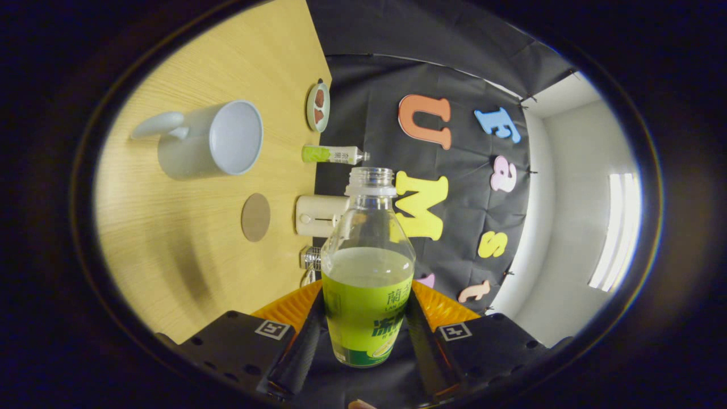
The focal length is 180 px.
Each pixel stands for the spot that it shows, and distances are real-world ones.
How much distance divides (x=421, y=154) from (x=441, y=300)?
0.786 metres

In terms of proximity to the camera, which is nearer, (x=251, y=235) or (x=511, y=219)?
(x=251, y=235)

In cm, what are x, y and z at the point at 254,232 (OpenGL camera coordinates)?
(-24.5, -6.0, -33.5)

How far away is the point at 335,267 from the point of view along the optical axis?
0.095m

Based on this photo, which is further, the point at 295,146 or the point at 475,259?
the point at 475,259

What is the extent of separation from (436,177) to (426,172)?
5.8cm

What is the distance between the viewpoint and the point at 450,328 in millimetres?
63

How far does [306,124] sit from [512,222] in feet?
4.303

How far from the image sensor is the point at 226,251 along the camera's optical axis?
0.240 metres

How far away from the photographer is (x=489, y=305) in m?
1.092

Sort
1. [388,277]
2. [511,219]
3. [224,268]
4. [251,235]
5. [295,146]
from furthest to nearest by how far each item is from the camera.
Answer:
[511,219] → [295,146] → [251,235] → [224,268] → [388,277]

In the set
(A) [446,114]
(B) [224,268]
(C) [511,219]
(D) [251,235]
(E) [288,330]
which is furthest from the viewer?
(C) [511,219]

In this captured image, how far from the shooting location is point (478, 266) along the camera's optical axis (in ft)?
3.171

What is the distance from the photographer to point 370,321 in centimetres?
9.1

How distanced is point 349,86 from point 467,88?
67.9cm

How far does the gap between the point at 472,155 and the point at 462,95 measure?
410 mm

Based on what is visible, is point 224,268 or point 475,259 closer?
point 224,268

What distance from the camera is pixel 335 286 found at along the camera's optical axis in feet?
0.307

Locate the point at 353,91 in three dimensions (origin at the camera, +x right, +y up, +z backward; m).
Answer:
(-0.069, 0.608, -0.664)

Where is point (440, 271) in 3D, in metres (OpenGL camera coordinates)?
(0.406, -0.410, -0.923)

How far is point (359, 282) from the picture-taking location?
8.9cm

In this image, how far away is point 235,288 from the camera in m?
0.249

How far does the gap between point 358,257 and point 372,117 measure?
0.781 m
